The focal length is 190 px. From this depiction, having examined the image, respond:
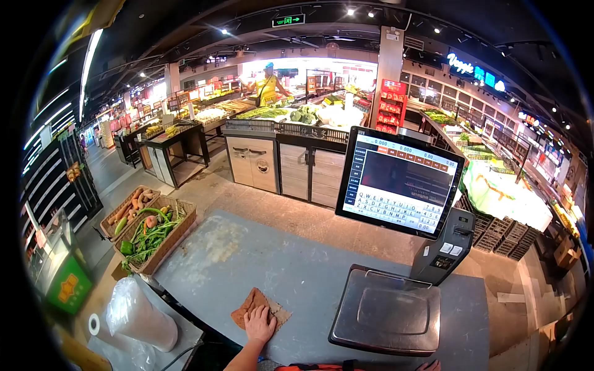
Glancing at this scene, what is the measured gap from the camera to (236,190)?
2305mm

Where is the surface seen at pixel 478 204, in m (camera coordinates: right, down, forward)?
(1.533, 0.050, 1.222)

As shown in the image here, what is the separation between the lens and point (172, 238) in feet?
2.32

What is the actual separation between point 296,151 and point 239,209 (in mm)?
885

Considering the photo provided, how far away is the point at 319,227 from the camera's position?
1885mm

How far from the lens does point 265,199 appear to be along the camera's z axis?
217.3 centimetres

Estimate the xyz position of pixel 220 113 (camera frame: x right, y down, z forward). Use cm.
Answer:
(-152.7, -147.8, 277.6)

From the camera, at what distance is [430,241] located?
21.50 inches

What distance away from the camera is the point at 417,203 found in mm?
491

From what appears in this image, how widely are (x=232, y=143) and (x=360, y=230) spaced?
5.664 ft

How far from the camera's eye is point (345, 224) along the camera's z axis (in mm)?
1925

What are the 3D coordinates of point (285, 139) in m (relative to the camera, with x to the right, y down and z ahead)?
(-0.245, -0.590, 1.817)

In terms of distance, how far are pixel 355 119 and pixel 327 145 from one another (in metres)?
0.48

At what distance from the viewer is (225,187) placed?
2.35 meters

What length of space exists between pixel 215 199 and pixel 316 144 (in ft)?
4.55

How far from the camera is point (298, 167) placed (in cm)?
195.0

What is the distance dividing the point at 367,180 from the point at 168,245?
1093 mm
